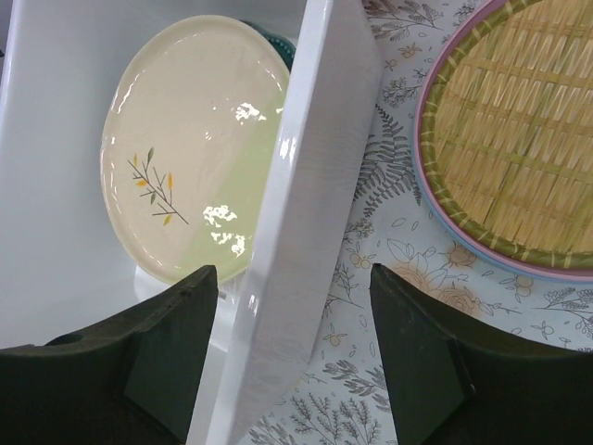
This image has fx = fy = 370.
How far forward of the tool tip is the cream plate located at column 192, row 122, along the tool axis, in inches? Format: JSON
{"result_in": 6.6}
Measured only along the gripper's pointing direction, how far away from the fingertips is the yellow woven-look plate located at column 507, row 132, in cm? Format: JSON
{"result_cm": 12.9}
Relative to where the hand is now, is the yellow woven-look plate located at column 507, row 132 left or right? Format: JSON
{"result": "right"}
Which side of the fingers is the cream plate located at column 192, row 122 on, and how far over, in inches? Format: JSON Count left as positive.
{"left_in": 3.3}
